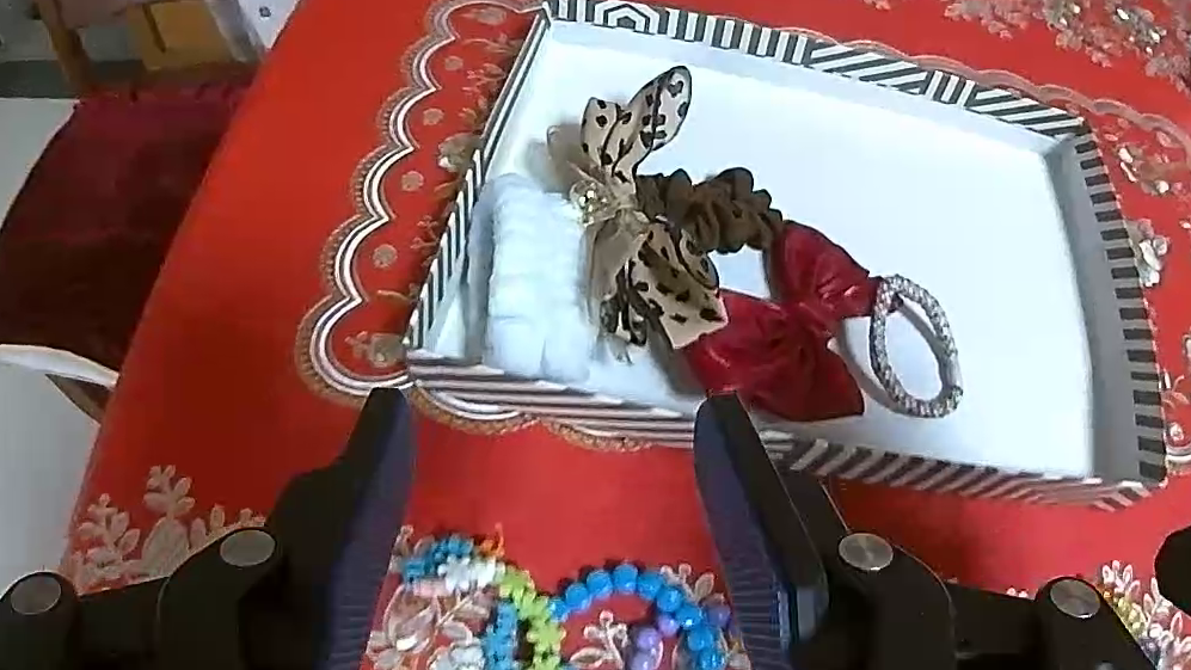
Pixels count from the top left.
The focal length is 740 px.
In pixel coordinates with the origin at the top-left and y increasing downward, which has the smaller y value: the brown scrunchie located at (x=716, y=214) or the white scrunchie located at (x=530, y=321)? The brown scrunchie.
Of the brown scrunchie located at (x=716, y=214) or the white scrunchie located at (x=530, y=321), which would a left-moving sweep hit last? The white scrunchie.
